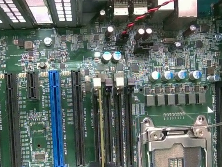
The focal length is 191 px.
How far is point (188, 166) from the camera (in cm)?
19.0
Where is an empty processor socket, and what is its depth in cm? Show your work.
Position in the image: (177, 160)
Edges: (147, 160), (212, 158)
Span in the image = √((212 − 147)² + (160 − 158)²) = 65 px
Physical span ≈ 6.8 cm
Depth = focal length × physical span ÷ span in the image = 191 × 6.8 ÷ 65 = 20.0 cm
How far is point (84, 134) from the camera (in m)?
0.19
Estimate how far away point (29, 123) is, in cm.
18.4
